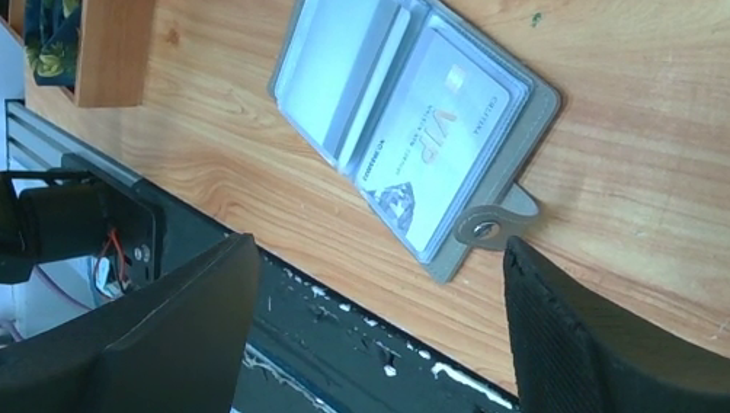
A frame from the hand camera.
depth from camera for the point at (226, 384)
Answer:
It's about 0.12 metres away.
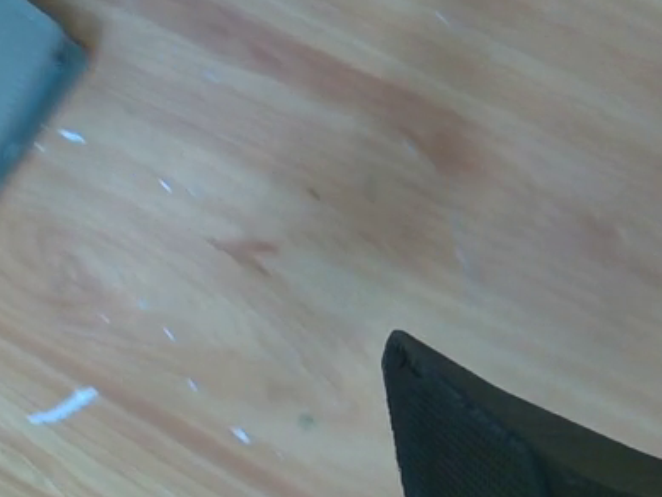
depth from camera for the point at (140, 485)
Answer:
It's about 0.28 metres away.
